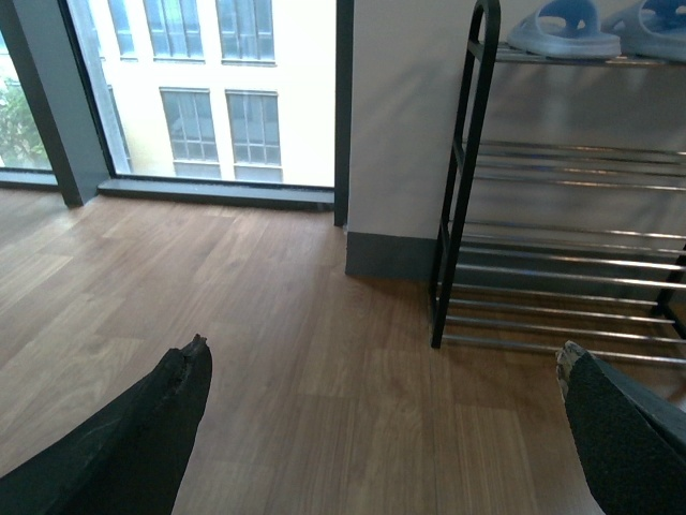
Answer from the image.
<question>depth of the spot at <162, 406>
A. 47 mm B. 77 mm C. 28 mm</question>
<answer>B</answer>
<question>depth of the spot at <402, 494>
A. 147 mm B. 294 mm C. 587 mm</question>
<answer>C</answer>
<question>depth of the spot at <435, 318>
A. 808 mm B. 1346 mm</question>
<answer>A</answer>
